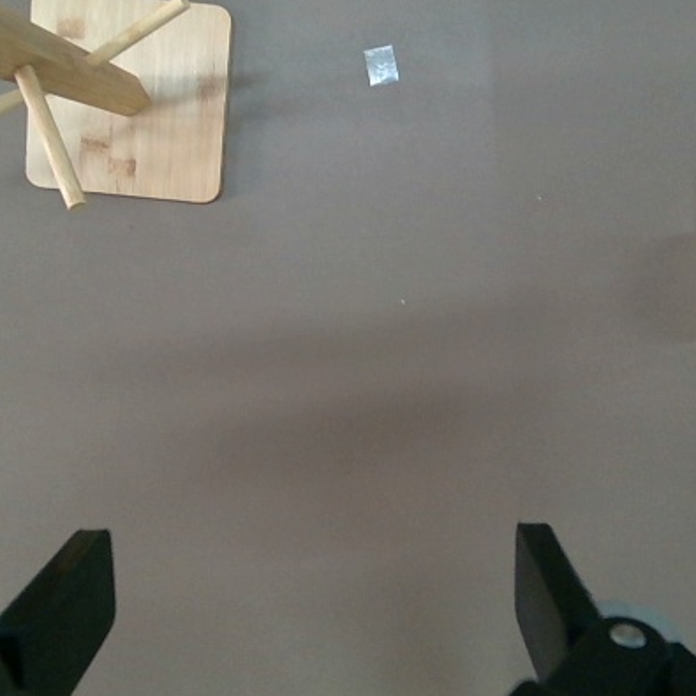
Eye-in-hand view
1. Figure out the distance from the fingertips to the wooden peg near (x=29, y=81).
29.1 cm.
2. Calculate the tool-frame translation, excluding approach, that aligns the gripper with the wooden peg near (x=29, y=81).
Left by 15.9 cm, then up by 14.8 cm.
